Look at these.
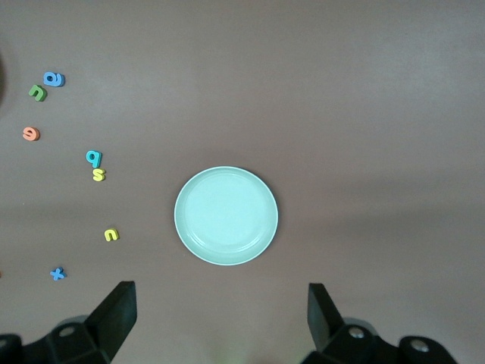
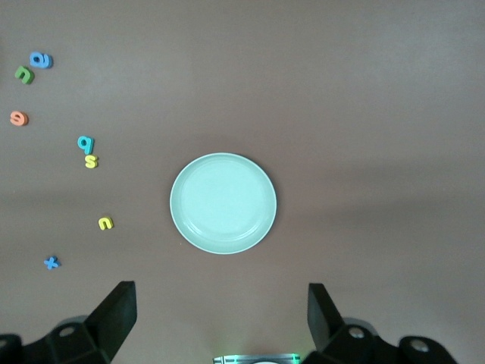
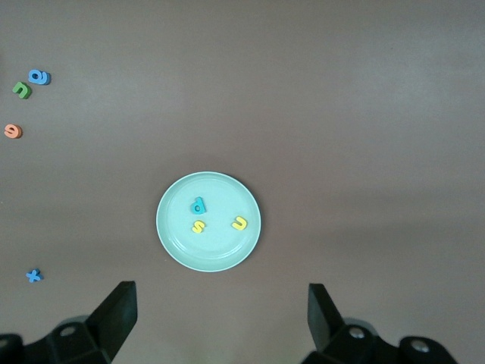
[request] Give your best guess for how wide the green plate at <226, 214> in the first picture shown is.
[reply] Looks like 20.0 centimeters.
